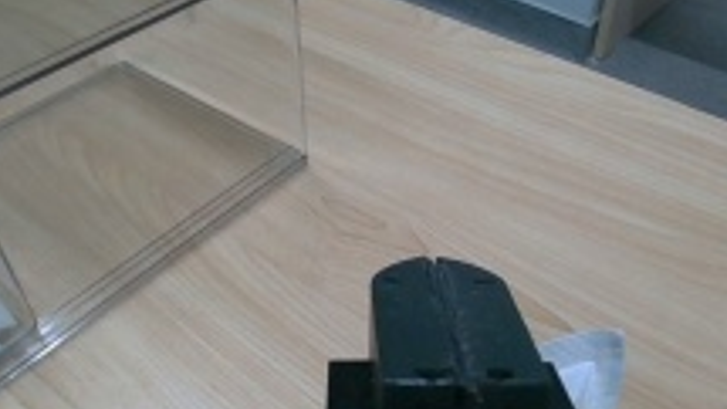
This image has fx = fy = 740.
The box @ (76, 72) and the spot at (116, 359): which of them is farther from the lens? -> The spot at (116, 359)
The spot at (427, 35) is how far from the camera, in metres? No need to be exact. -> 0.48 metres
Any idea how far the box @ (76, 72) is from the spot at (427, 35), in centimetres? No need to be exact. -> 27 centimetres
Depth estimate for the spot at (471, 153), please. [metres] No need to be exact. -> 0.38 metres
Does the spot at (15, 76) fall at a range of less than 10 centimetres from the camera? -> No
